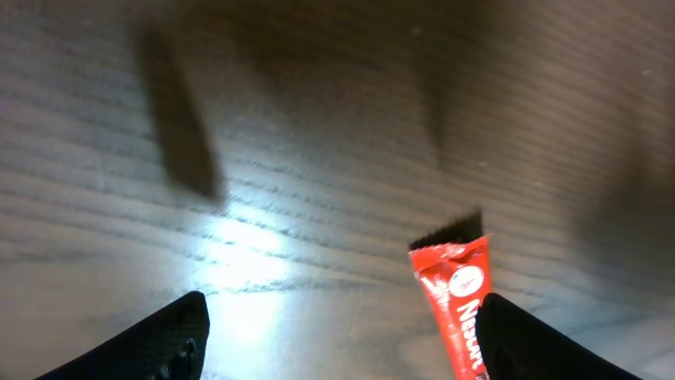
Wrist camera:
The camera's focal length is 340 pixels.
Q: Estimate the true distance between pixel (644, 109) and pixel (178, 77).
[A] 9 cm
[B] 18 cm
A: B
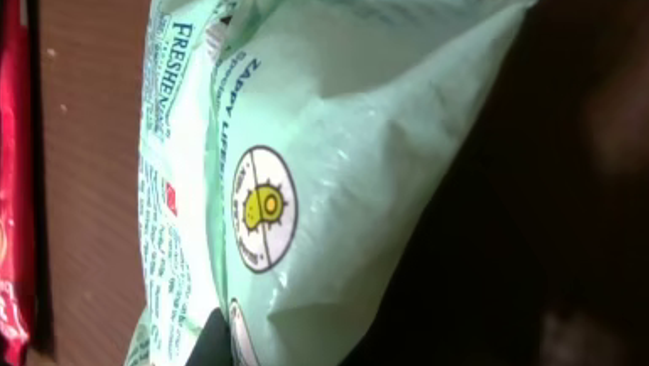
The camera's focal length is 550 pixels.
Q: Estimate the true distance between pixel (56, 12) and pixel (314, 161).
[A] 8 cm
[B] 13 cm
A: B
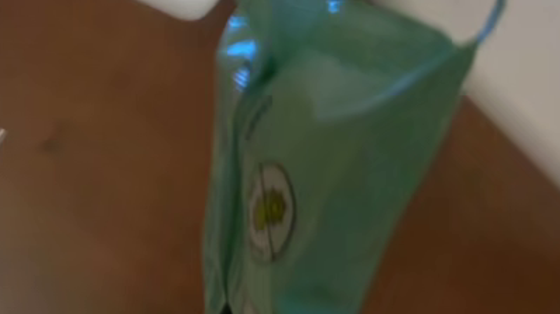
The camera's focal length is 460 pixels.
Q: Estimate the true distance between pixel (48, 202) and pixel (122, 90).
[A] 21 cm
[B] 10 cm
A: B
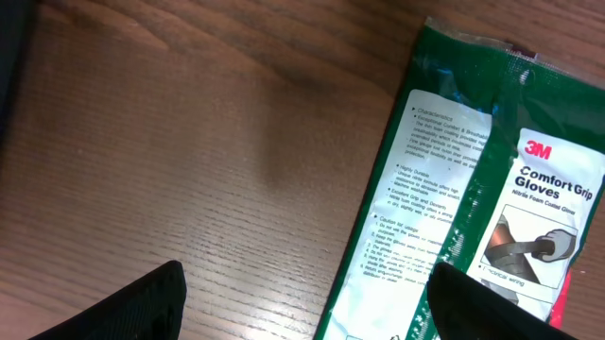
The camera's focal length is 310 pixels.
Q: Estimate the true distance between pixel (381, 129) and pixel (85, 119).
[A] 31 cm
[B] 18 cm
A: B
